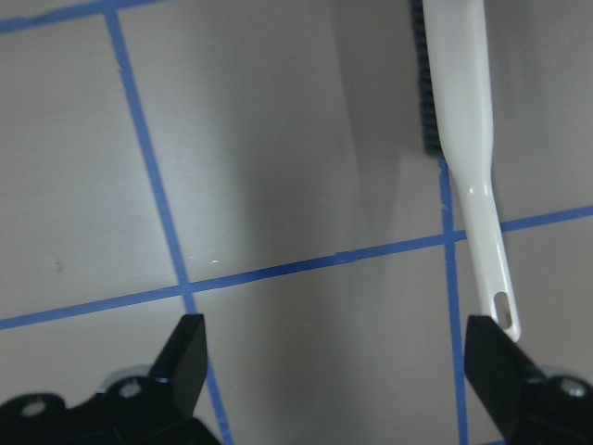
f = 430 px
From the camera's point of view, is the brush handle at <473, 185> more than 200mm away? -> yep
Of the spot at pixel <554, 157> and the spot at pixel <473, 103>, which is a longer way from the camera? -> the spot at pixel <554, 157>
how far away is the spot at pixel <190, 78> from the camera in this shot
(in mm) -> 336mm
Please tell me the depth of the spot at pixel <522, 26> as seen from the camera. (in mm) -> 337mm
